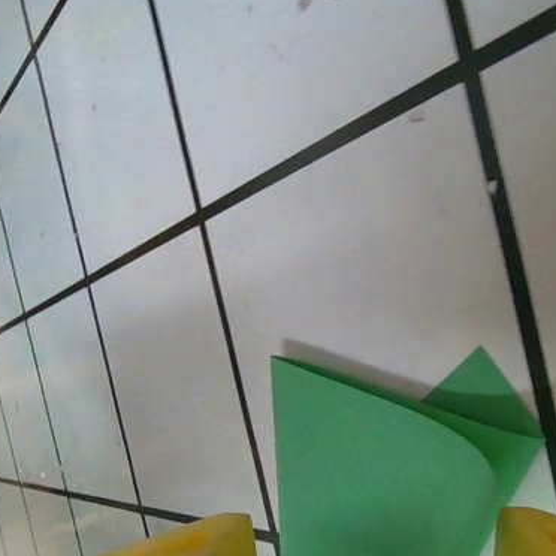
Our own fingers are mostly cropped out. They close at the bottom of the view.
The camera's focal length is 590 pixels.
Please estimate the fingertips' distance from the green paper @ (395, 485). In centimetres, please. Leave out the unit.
4.1
